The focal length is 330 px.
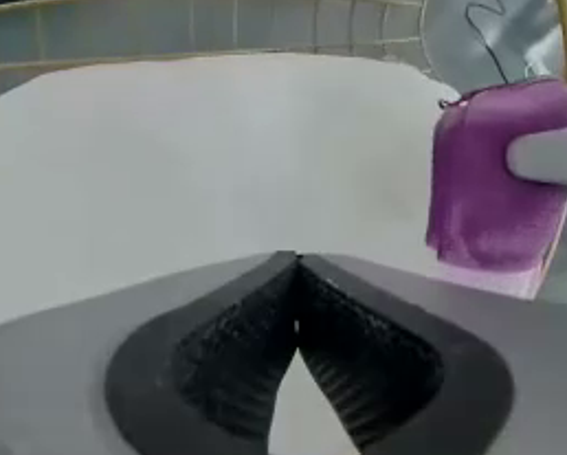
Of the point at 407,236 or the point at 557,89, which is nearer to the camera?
the point at 557,89

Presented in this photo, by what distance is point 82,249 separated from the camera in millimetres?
170

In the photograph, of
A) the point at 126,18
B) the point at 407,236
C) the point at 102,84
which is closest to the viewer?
the point at 102,84

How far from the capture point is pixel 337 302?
0.311 feet

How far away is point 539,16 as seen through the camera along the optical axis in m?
1.536

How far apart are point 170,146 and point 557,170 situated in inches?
8.77

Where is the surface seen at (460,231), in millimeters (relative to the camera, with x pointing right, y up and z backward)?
(101, -7, -185)

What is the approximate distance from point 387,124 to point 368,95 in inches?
1.23

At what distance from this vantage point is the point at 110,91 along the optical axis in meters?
0.200

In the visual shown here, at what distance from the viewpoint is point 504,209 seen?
0.174 metres

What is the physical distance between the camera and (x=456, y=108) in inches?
7.47

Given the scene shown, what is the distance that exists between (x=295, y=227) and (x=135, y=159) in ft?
0.360

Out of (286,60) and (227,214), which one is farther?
(286,60)

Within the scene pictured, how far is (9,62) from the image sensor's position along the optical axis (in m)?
0.587

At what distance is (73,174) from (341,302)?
6.50 inches

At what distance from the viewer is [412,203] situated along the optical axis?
0.806 feet

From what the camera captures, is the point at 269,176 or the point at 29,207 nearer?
the point at 29,207

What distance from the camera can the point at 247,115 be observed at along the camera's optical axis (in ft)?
0.766

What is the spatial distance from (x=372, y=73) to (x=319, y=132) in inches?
3.46

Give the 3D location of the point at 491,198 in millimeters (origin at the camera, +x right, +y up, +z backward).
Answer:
(117, 9, -175)

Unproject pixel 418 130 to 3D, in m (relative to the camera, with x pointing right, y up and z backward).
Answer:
(0.114, 0.075, -0.260)

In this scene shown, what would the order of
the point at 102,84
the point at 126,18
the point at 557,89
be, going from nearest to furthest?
1. the point at 557,89
2. the point at 102,84
3. the point at 126,18

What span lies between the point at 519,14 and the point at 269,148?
2200 mm
